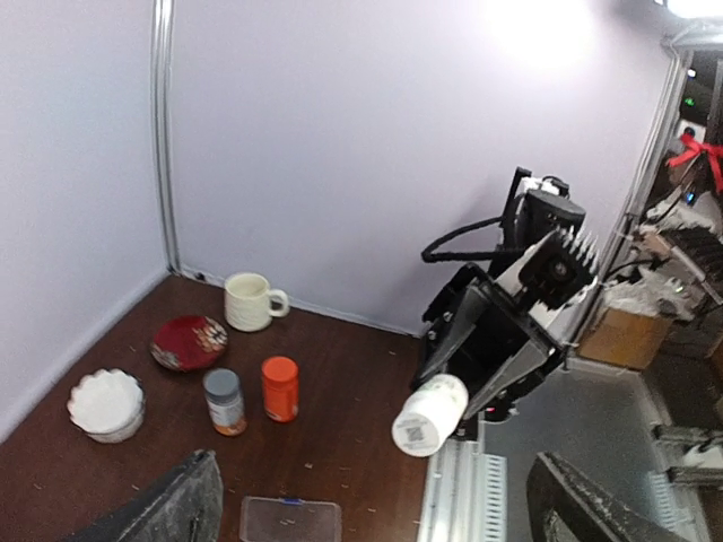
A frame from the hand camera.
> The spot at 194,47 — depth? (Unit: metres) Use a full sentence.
The distance between the lens and the spot at 194,47 is 0.654 meters.
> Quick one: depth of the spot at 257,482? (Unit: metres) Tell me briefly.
The spot at 257,482 is at a depth of 0.491 meters.
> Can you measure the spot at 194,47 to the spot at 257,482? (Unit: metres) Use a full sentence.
The direct distance between the spot at 194,47 and the spot at 257,482 works out to 0.845 meters.
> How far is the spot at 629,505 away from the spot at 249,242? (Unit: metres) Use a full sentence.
The distance separating the spot at 629,505 and the spot at 249,242 is roughly 0.977 meters.
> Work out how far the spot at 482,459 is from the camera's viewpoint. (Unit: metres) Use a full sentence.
Measured from the camera, the spot at 482,459 is 0.575 meters away.
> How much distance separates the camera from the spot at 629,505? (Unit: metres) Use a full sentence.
The spot at 629,505 appears at a camera distance of 0.490 meters.
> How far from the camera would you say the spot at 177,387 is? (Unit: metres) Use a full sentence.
Relative to the camera, the spot at 177,387 sits at a depth of 0.608 meters.
